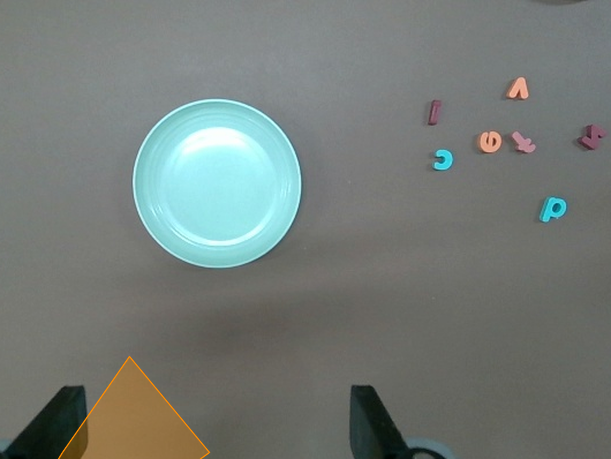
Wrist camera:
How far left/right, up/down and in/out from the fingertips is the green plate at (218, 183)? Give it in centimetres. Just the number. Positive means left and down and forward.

[2.6, -8.0, 38.7]

